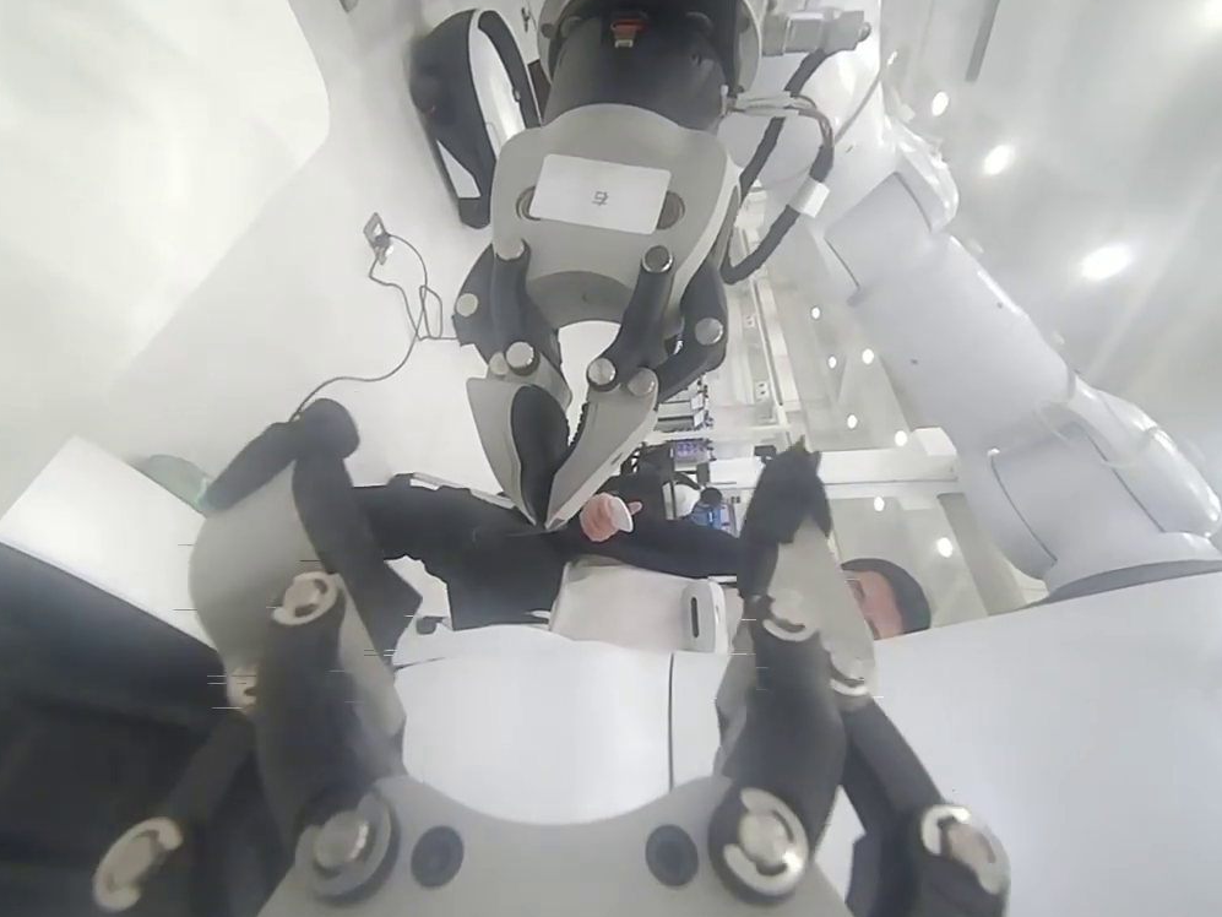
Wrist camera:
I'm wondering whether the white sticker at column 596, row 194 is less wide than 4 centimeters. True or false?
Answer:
true
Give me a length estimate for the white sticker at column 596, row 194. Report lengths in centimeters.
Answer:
3.9 centimeters
